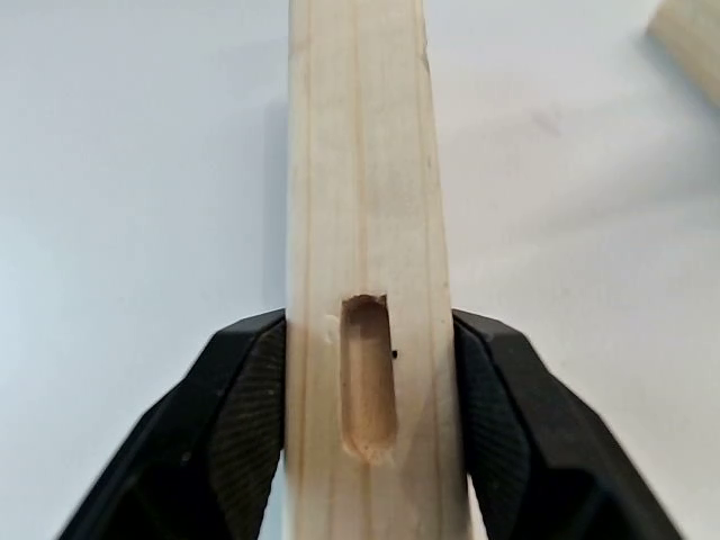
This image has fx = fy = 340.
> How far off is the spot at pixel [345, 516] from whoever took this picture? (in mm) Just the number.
73
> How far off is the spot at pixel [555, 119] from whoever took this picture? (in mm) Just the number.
148
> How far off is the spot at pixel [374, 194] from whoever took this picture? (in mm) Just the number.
92
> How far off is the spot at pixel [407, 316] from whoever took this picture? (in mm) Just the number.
82
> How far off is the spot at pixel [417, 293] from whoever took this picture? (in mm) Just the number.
83
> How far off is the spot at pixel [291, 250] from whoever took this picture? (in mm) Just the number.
90
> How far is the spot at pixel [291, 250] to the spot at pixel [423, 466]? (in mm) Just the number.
60
